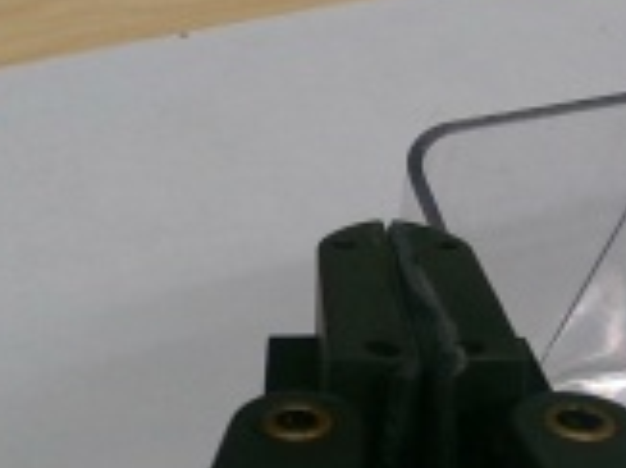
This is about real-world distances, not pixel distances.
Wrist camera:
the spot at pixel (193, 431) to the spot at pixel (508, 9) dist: 17.2 centimeters
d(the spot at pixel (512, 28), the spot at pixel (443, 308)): 20.1 centimeters
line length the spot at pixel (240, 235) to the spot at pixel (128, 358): 4.5 centimeters
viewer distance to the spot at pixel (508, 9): 27.6 centimeters
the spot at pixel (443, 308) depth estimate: 9.1 centimeters
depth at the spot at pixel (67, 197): 23.1 centimeters
